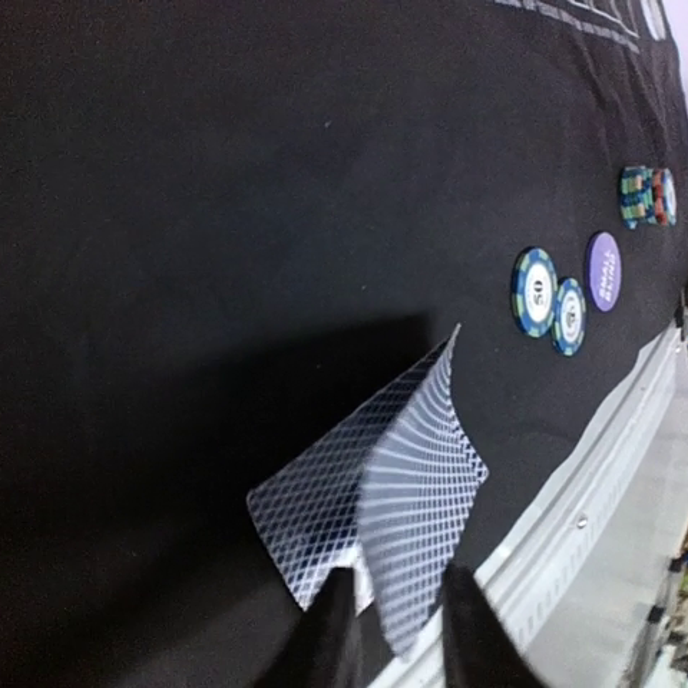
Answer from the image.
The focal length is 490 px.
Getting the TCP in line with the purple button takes 123 mm to the right and 10 mm up.
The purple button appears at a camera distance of 273 mm.
